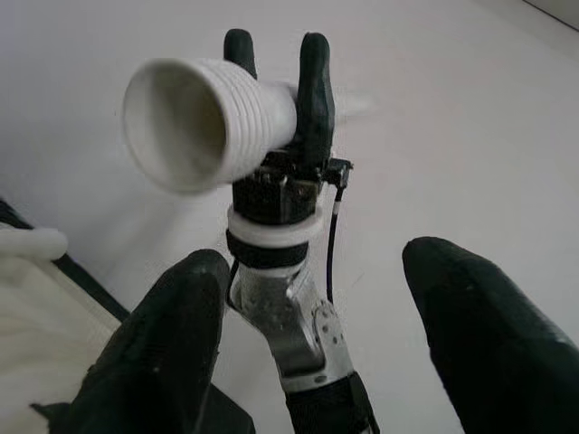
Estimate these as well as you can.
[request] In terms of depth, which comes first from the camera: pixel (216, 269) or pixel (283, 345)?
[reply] pixel (216, 269)
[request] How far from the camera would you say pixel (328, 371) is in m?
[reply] approximately 0.276 metres
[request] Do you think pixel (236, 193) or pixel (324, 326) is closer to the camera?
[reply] pixel (236, 193)
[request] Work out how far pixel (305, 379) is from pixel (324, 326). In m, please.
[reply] approximately 0.042 metres
